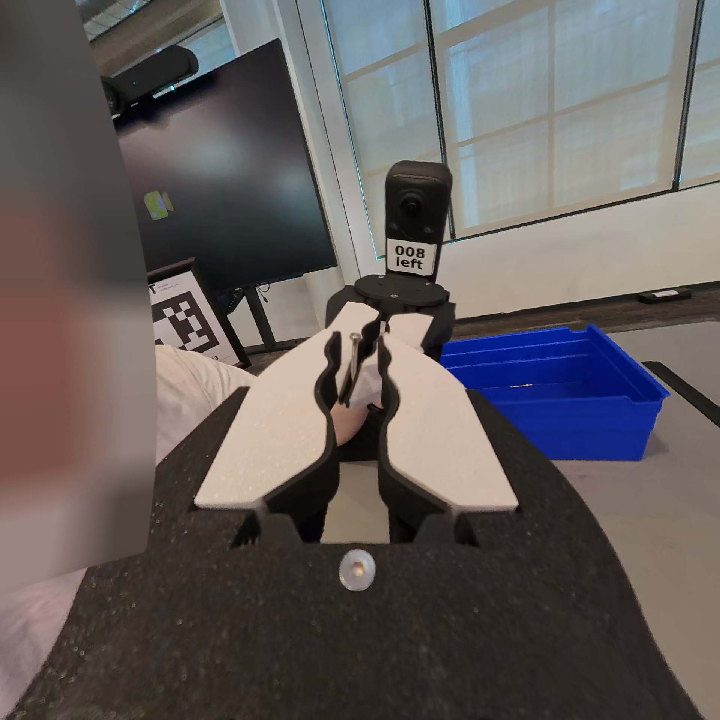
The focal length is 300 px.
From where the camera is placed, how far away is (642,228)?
2.282m

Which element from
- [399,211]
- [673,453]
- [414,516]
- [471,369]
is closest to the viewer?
[414,516]

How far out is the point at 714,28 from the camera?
1.854 metres

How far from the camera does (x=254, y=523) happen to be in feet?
0.200

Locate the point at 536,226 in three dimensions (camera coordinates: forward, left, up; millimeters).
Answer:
(2443, -1424, 1081)

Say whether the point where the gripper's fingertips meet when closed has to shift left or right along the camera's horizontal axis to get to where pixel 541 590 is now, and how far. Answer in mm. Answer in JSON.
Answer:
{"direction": "right", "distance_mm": 29}

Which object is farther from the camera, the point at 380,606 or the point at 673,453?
the point at 673,453

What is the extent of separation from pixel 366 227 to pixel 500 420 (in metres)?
2.943

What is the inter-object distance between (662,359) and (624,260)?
256.0cm

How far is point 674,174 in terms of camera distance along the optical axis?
2177 millimetres

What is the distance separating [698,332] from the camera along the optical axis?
571 mm

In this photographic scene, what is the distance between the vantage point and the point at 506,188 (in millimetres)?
2451

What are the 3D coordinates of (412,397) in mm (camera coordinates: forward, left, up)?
(90, -16, -11)

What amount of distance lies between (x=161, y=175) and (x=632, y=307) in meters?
3.339

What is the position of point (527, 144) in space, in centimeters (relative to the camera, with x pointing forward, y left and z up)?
(230.1, -127.8, 164.1)

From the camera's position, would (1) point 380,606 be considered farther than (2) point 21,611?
No

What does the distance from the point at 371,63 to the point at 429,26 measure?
17.87 inches

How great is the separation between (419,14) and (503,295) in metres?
2.130

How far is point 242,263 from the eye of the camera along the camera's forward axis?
176.7 cm

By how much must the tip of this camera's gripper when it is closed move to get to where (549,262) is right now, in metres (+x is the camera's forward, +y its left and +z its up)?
(2.381, -1.581, 0.806)

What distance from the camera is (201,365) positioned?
43.8cm

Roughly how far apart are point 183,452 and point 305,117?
2.743 metres

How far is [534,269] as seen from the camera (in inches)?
101.21

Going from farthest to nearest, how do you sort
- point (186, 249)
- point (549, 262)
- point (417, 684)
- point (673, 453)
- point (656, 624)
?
1. point (549, 262)
2. point (186, 249)
3. point (673, 453)
4. point (656, 624)
5. point (417, 684)

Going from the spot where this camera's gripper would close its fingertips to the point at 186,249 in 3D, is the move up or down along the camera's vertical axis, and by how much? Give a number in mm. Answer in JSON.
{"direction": "up", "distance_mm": 650}

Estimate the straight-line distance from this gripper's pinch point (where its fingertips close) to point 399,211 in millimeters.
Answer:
124

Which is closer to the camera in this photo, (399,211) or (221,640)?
(221,640)
